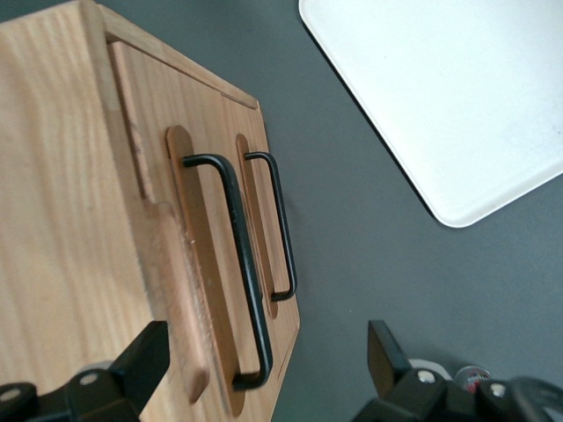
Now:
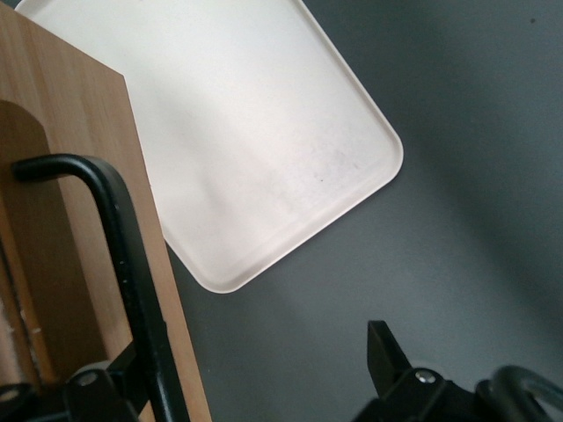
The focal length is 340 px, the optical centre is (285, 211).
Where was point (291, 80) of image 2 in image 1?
[543, 42]
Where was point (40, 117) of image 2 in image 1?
out of view
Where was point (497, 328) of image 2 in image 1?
out of view
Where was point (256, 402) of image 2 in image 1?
[469, 325]
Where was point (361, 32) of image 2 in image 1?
out of view
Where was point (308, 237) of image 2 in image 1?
[538, 183]
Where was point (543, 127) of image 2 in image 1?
out of view
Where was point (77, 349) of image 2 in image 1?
moved
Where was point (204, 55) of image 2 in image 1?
[462, 23]
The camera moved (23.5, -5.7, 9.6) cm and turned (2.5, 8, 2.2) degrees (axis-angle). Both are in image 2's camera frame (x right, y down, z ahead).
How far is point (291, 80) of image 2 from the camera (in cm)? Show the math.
In image 1: (543, 42)
Lens distortion: small
Corrected for the turn = (543, 42) rotated by (-2.5, -8, -2.2) degrees = (465, 66)
Parallax in x = 465 - 291 = 174 px
Pixels from centre = 465 - 285 = 180 px
Depth = (focal length * move right - pixels from centre * move ahead) / parallax = (340 * 23.5 - 180 * 9.6) / 174 = (7990 - 1728) / 174 = 6262 / 174 = 36.0 cm
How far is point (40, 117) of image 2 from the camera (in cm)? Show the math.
In image 1: out of view, so can't triangulate
Depth ~ 13.5 cm
